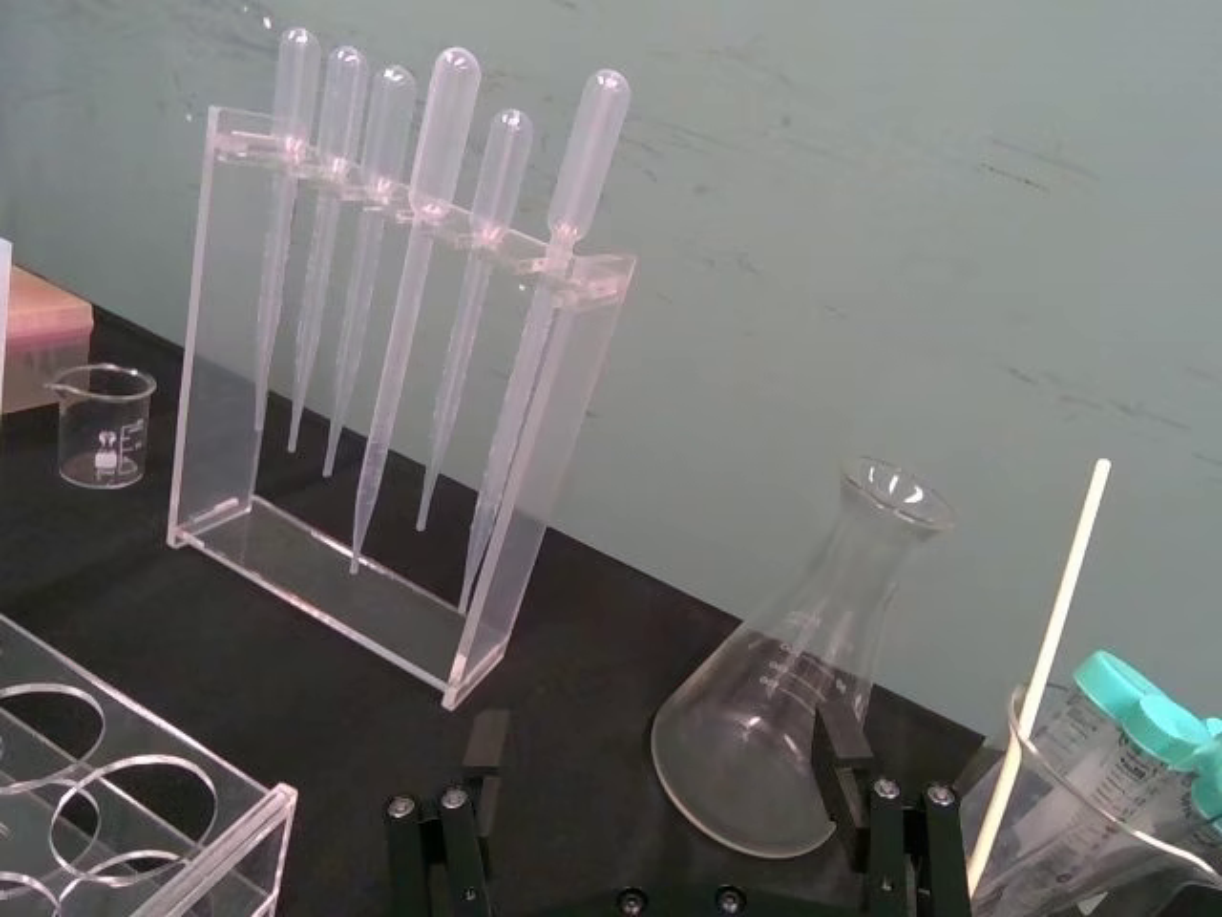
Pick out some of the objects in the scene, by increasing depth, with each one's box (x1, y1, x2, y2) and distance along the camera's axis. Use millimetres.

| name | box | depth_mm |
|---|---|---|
| clear plastic pipette | [458, 69, 630, 613] | 227 |
| clear plastic pipette | [351, 48, 481, 573] | 229 |
| clear plastic pipette | [416, 109, 533, 531] | 234 |
| small glass beaker | [972, 686, 1222, 917] | 240 |
| clear plastic pipette | [323, 65, 416, 478] | 242 |
| white stirring rod | [288, 46, 369, 453] | 253 |
| clear plastic pipette | [254, 29, 321, 432] | 258 |
| glass conical flask | [651, 458, 953, 858] | 276 |
| small glass beaker | [48, 363, 157, 489] | 339 |
| clear acrylic pipette stand | [168, 109, 636, 709] | 348 |
| pink box | [2, 267, 94, 413] | 379 |

